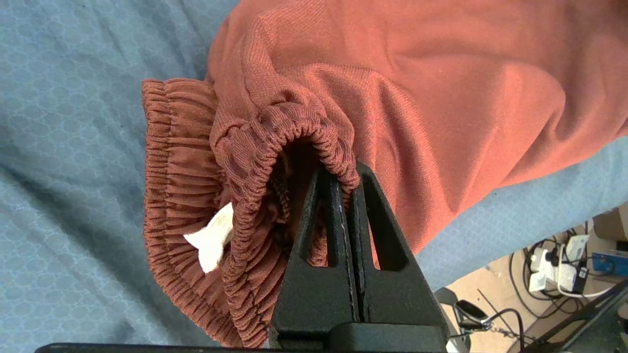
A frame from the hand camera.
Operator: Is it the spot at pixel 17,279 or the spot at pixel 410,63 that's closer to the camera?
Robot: The spot at pixel 17,279
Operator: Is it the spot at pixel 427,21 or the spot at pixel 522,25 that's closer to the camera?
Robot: The spot at pixel 427,21
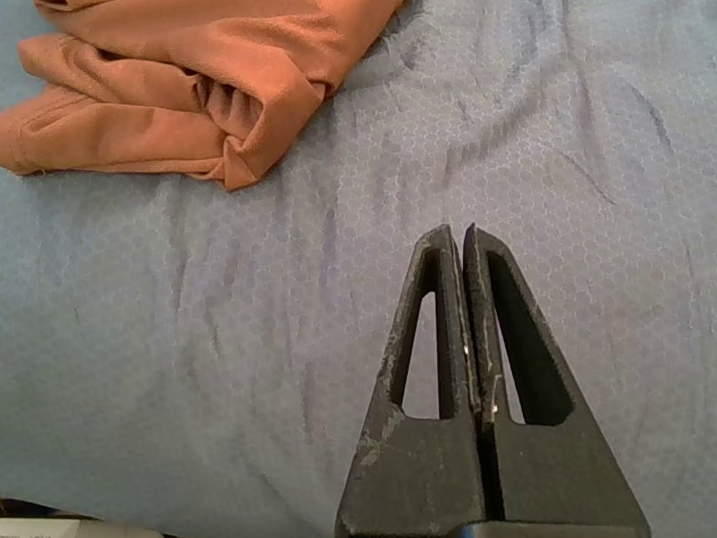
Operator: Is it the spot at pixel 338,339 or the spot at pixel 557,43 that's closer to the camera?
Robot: The spot at pixel 338,339
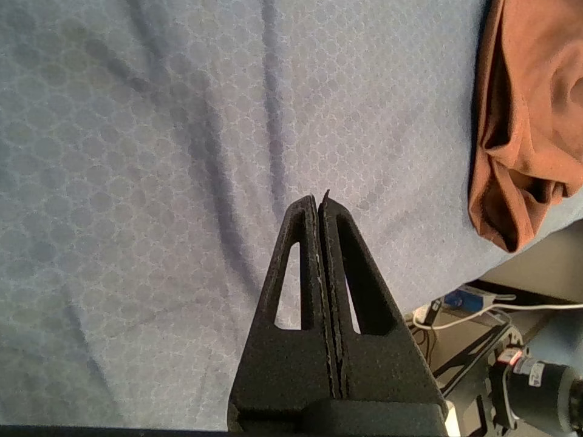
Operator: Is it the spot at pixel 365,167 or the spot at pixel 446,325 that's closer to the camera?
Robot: The spot at pixel 365,167
